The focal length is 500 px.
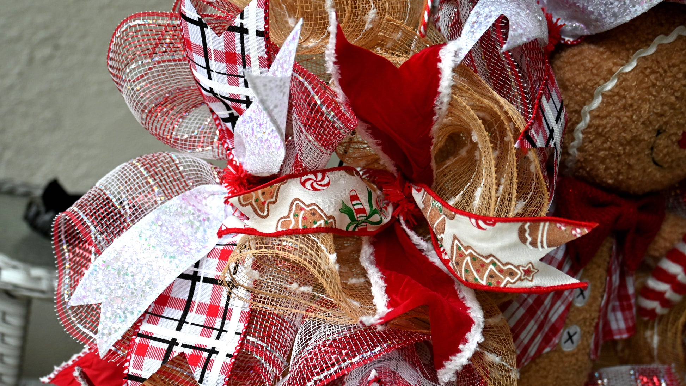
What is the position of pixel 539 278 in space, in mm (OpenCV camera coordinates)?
(136, 59, 344)

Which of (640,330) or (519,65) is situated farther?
(640,330)

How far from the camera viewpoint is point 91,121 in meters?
0.95

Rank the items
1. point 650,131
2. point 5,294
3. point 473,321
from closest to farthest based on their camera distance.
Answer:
1. point 473,321
2. point 650,131
3. point 5,294

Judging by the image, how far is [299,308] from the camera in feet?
1.33

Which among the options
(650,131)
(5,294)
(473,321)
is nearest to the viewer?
(473,321)

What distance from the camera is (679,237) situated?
0.53m

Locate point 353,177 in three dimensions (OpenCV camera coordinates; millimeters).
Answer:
(8, -13, 401)

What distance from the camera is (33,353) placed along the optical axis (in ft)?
2.66

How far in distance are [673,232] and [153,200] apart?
0.54 meters

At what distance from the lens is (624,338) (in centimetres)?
59

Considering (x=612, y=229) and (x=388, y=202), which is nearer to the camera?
(x=388, y=202)

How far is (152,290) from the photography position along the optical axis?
41cm

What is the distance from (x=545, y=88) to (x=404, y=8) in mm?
155

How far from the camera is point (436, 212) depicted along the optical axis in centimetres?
37

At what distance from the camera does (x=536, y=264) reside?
34 centimetres

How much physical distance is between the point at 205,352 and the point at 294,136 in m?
0.19

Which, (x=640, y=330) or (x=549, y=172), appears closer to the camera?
(x=549, y=172)

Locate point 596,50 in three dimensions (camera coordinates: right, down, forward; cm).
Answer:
(23, -13, 44)

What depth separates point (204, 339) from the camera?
41 centimetres

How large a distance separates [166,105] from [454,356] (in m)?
0.34

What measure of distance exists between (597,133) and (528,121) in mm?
124

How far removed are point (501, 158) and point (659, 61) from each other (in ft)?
0.57
